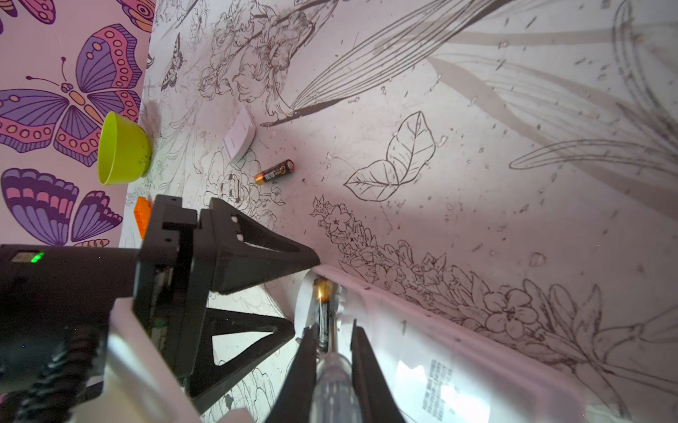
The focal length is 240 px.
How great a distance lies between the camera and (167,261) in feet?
0.32

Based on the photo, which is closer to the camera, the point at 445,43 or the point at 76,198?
the point at 445,43

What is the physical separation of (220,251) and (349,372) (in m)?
0.07

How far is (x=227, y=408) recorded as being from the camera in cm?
23.9

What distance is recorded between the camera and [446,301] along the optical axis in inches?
5.11

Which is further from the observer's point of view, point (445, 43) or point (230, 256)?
point (445, 43)

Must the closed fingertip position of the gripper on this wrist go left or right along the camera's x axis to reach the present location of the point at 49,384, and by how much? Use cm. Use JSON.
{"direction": "left", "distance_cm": 8.3}

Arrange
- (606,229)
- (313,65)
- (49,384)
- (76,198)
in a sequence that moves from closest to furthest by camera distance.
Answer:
(49,384), (606,229), (313,65), (76,198)

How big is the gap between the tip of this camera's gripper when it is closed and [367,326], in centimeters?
4.7

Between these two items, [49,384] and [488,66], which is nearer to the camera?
[49,384]

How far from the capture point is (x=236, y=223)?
0.15 meters

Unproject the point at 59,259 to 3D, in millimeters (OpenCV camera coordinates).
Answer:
(-121, 22, 105)

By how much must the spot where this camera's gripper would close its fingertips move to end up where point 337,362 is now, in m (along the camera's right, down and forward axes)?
(0.003, -0.005, -0.020)

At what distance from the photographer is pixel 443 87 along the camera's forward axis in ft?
0.45

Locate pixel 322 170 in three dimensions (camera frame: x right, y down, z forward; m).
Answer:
(-0.008, -0.026, 0.187)

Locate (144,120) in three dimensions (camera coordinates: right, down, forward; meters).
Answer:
(-0.348, -0.148, 0.441)

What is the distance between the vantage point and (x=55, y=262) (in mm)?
104

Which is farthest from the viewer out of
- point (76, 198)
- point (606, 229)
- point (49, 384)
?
point (76, 198)

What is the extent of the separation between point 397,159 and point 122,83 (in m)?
0.61

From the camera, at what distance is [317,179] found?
189mm

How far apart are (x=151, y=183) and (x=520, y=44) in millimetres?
490

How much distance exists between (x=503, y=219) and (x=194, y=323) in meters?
0.16

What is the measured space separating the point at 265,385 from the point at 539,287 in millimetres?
215

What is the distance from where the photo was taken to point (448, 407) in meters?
0.11

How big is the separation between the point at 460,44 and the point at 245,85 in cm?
20.8

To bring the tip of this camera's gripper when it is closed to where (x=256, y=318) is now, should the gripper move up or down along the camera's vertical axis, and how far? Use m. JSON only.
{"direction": "down", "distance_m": 0.033}

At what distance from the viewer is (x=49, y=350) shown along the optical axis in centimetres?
9.3
